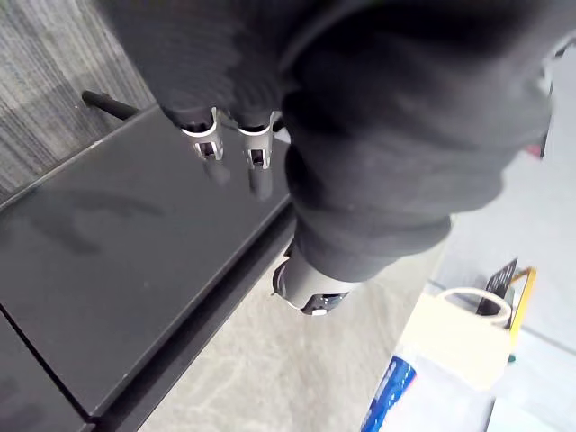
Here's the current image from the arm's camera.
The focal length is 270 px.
range to the spot at pixel (40, 220):
0.351 m
the spot at pixel (55, 220) distance from viewpoint:
0.349 m
the spot at pixel (82, 141) distance from lens:
0.642 m
the spot at pixel (101, 387) z-depth:
0.232 m
the spot at pixel (49, 374) depth estimate:
0.241 m
measured distance the spot at pixel (49, 374) to the spot at pixel (101, 387):
0.055 m
